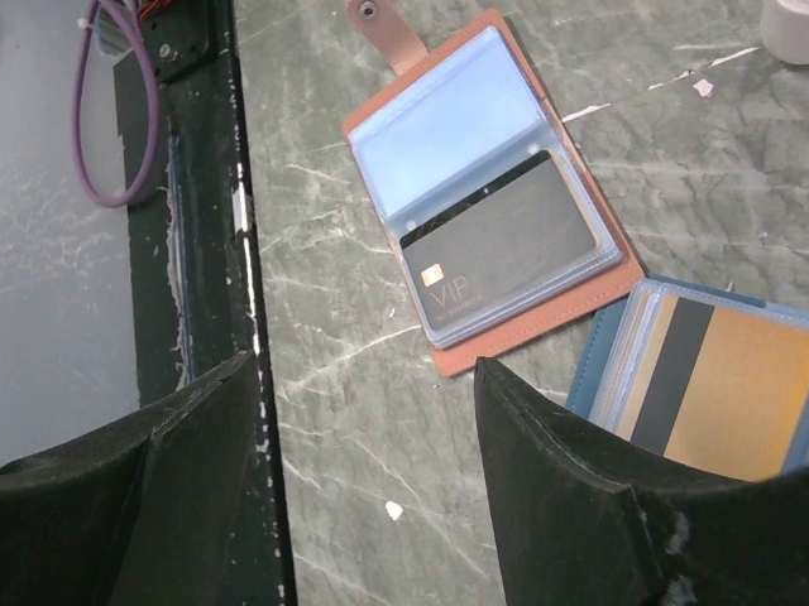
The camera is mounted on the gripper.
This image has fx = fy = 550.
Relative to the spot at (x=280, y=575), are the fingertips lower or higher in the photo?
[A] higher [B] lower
[A]
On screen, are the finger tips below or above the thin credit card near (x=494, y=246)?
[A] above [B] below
[B]
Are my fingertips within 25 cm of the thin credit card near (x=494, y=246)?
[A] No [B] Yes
[B]
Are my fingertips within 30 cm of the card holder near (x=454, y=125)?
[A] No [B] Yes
[B]
